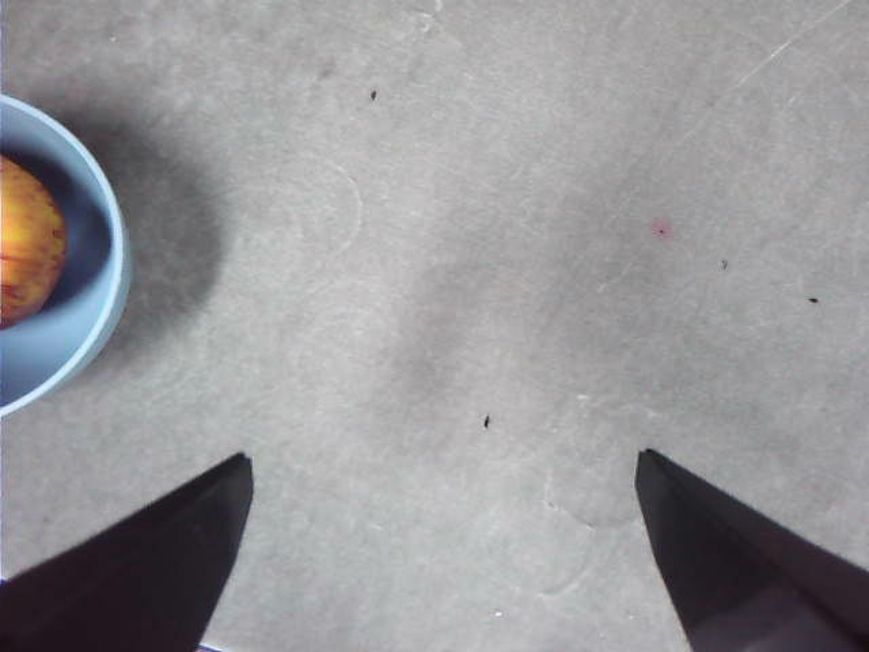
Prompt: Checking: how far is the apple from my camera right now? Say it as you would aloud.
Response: Twenty-two centimetres

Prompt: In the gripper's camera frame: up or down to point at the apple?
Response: Up

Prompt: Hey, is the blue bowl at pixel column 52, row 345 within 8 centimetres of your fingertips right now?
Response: No

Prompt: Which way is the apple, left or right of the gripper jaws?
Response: Left

